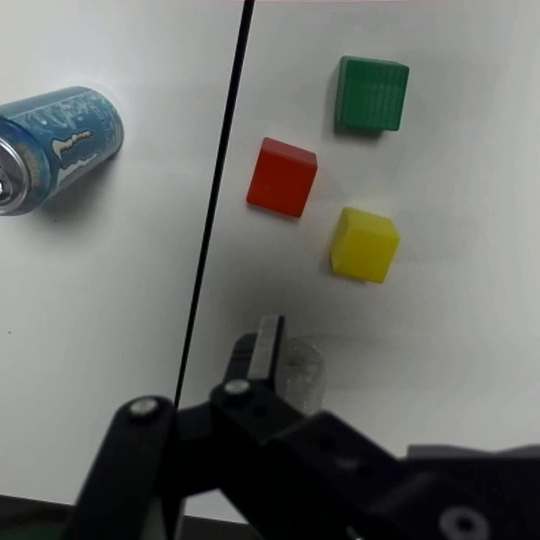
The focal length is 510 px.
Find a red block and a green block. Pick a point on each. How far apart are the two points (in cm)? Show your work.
Red block: pixel (285, 171), depth ≈ 42.8 cm
Green block: pixel (371, 83), depth ≈ 40.1 cm
Offset in the image plane ≈ 9.4 cm
Depth offset = 42.8 - 40.1 = 2.7 cm
Straight-line distance = sqrt(offset in the image plane^2 + depth offset^2) = sqrt(9.4^2 + 2.7^2) = 9.8 cm
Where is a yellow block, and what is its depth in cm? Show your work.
Location: (364, 238)
Edge pixels: (355, 277), (373, 214)
Size in the image = sqrt((373 - 355)^2 + (277 - 214)^2) = 66 px
Real size ≈ 6.2 cm
Distance = focal length * real size / size in the image = 510 * 6.2 / 66 = 47.9 cm
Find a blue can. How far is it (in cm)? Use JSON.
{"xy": [21, 147], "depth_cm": 30.5}
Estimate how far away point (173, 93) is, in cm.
44.6
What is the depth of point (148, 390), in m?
0.58
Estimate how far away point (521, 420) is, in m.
0.62
